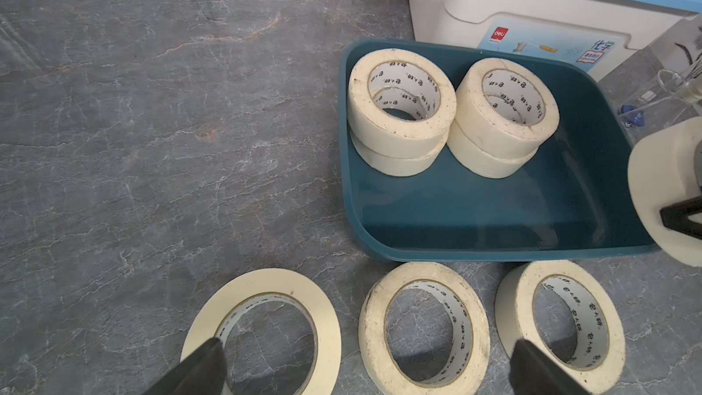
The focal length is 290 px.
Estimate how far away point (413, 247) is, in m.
0.316
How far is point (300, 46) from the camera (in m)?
0.417
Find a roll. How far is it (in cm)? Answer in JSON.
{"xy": [440, 393], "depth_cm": 23.2}
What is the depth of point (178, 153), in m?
0.314
